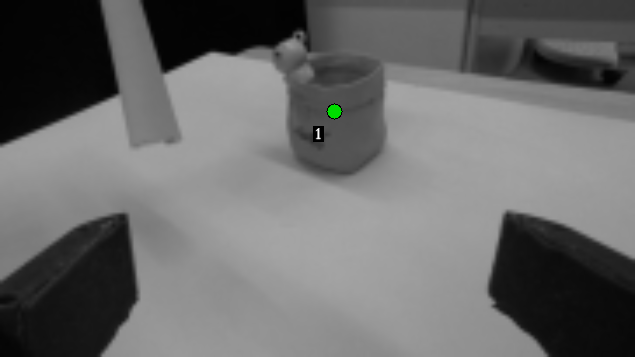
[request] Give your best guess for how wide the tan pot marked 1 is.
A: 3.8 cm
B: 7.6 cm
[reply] B
